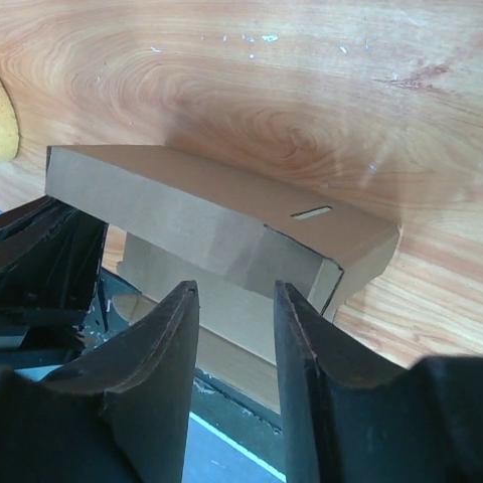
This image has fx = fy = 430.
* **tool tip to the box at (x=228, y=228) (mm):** 25
